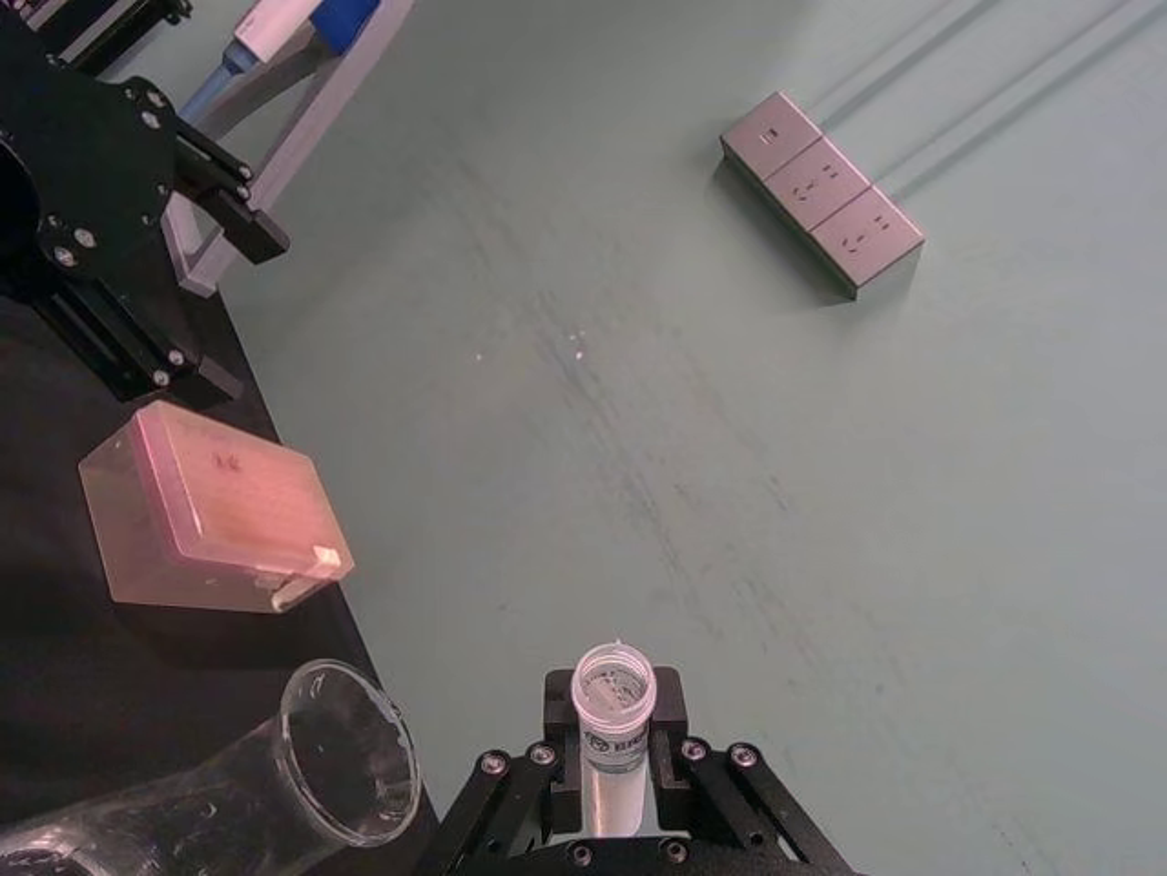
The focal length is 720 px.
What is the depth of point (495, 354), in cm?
90.5
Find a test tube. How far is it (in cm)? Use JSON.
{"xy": [613, 683], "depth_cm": 14.6}
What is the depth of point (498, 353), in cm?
90.3
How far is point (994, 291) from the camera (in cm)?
73.5
